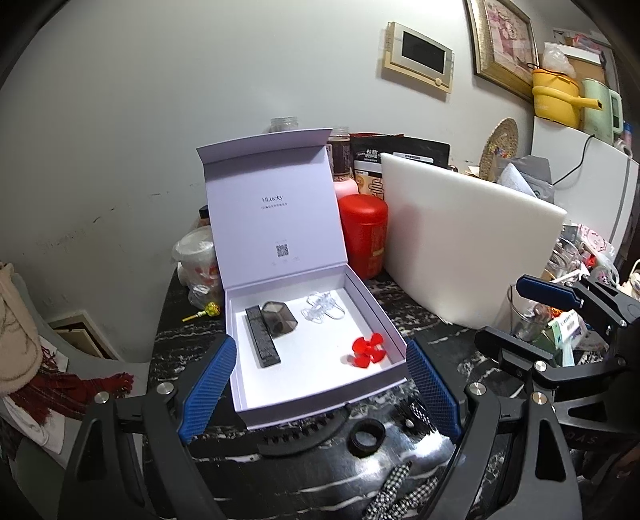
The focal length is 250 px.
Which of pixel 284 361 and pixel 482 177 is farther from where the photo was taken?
pixel 482 177

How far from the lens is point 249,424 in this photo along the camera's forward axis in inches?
9.82

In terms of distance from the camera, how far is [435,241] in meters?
0.354

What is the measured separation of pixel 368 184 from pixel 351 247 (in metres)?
0.155

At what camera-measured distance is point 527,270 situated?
0.878 feet

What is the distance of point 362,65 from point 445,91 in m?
0.261

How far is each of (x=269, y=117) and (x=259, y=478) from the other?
63.6cm

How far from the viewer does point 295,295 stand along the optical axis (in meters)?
0.442

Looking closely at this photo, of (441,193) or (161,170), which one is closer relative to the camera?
(441,193)

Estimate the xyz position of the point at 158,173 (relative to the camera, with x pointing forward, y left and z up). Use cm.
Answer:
(44.8, 37.2, 22.6)

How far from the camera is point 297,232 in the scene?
0.413 meters

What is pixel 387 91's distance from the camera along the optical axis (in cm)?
48.9

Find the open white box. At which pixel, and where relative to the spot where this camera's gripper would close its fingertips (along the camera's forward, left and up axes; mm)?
(390, 324), offset (192, -98, -40)

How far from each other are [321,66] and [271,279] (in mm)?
489

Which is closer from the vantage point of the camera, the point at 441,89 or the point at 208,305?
the point at 208,305

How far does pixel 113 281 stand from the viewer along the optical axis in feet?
1.756

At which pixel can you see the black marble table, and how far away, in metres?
[440,332], 0.368 metres

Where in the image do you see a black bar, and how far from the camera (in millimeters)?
[262, 337], 354 millimeters

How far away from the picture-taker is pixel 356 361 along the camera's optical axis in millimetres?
323

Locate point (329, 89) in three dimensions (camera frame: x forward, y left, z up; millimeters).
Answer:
(458, -24, 420)
